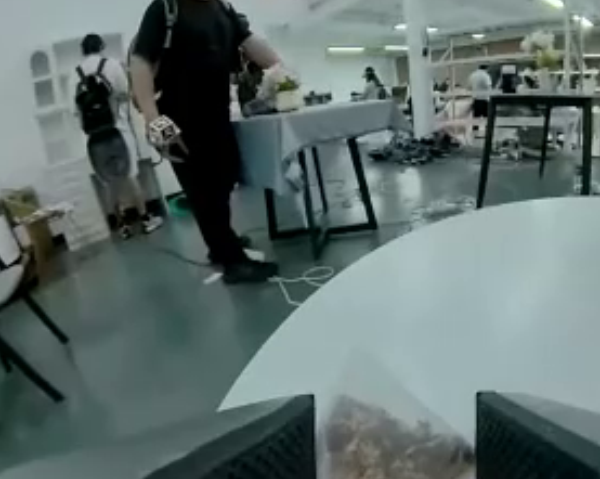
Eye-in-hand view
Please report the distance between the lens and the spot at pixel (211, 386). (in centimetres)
Approximately 116.7 centimetres.
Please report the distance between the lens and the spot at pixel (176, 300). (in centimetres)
Approximately 183.4 centimetres.
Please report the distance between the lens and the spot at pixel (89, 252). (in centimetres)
Approximately 300.5 centimetres.
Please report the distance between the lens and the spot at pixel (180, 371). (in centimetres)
Approximately 128.6 centimetres.
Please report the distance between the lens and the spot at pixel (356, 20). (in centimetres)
Approximately 585.2 centimetres.
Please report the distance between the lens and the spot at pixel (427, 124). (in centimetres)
Approximately 467.2 centimetres.
